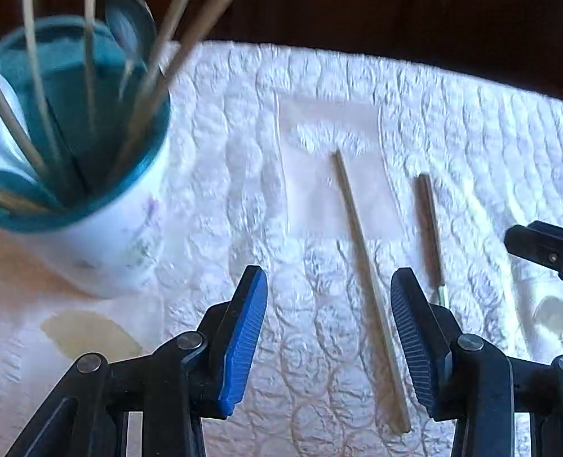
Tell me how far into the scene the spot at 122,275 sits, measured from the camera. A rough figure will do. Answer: 19cm
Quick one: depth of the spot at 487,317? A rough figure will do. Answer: 24cm
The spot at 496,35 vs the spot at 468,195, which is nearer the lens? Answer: the spot at 468,195
